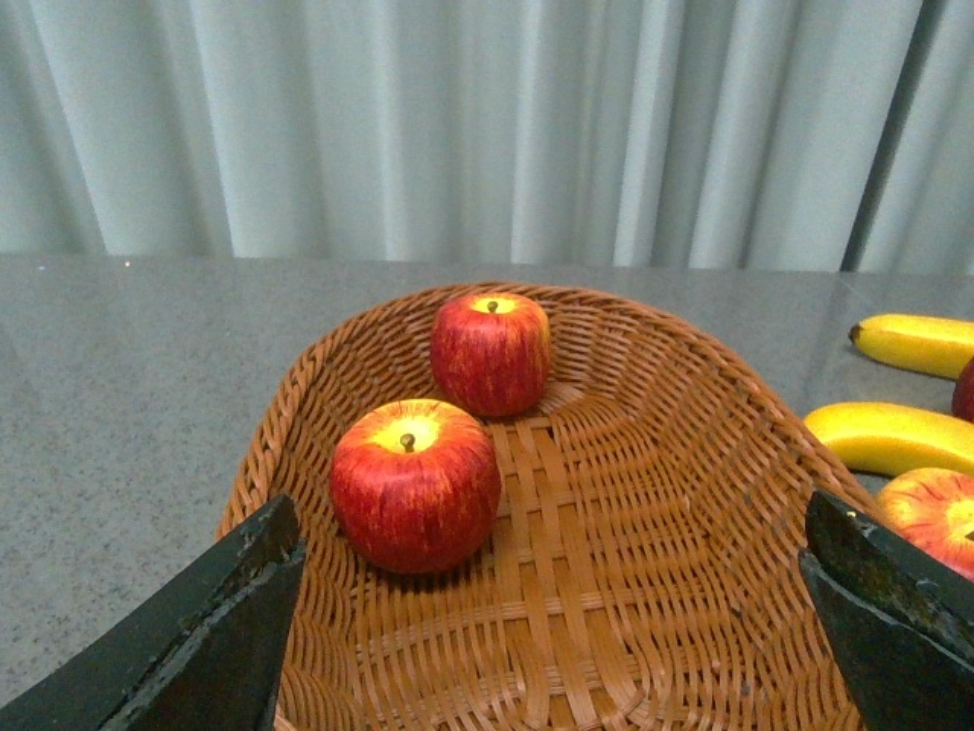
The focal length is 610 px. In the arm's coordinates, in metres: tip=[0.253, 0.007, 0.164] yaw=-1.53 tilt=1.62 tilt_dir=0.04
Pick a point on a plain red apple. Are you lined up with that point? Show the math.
Plain red apple: pixel (414, 475)
Spot straight below the gripper: below the picture
Error right in the picture ≈ -0.035 m
Error up in the picture ≈ 0.110 m
Picture right, in the arm's axes = (cos(yaw), sin(yaw)) = (cos(-1.53), sin(-1.53)) = (0.041, -0.999)
Picture up, in the arm's axes = (-sin(yaw), cos(yaw)) = (0.999, 0.041)
Move = error right * picture right + error up * picture up = -0.035 * (0.041, -0.999) + 0.110 * (0.999, 0.041) = (0.108, 0.039) m
Target = tip + move = (0.253, 0.007) + (0.108, 0.039) = (0.361, 0.046) m
Distance to move = sqrt(0.108^2 + 0.039^2) = 0.115 m
Lined up (within 0.02 m)? 0.115 >= 0.02, so no
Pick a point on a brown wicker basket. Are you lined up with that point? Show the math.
Brown wicker basket: pixel (633, 597)
Spot straight below the gripper: below the picture
Error right in the picture ≈ 0.056 m
Error up in the picture ≈ 0.103 m
Picture right, in the arm's axes = (cos(yaw), sin(yaw)) = (cos(-1.53), sin(-1.53)) = (0.041, -0.999)
Picture up, in the arm's axes = (-sin(yaw), cos(yaw)) = (0.999, 0.041)
Move = error right * picture right + error up * picture up = 0.056 * (0.041, -0.999) + 0.103 * (0.999, 0.041) = (0.105, -0.052) m
Target = tip + move = (0.253, 0.007) + (0.105, -0.052) = (0.358, -0.045) m
Distance to move = sqrt(0.105^2 + (-0.052)^2) = 0.117 m
Lined up (within 0.02 m)? 0.117 >= 0.02, so no
